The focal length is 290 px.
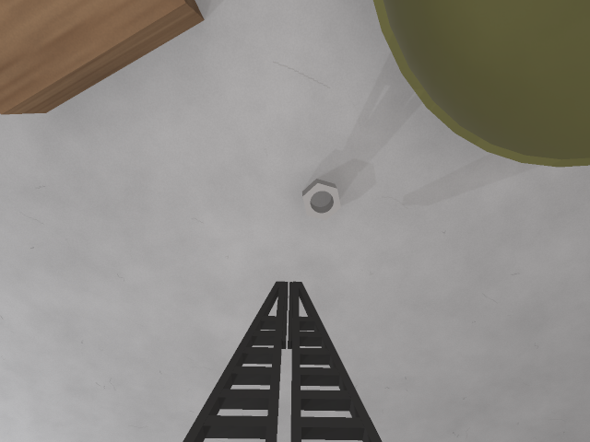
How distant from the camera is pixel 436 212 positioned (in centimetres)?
17.2

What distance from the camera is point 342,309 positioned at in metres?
0.199

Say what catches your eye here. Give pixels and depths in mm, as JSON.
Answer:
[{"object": "nut", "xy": [325, 209], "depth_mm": 165}, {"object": "block", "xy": [77, 44], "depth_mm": 118}]

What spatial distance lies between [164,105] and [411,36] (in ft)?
0.394

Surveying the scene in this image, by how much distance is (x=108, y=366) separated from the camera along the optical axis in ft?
0.717

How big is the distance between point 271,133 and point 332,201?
5.0 cm

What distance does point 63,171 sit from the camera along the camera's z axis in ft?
0.535

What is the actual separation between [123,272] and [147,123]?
97 mm

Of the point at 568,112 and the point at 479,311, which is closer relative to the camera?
the point at 568,112

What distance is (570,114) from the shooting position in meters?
0.128

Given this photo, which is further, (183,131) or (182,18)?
(183,131)

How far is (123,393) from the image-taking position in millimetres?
230

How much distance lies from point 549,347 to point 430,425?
112mm

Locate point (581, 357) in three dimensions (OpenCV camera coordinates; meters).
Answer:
(0.212, 0.101, 0.215)

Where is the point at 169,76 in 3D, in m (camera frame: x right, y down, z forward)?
(-0.063, -0.072, 0.145)

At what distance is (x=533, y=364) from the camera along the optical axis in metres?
0.217

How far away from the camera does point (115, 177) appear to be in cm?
16.4

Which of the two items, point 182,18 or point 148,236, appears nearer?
point 182,18
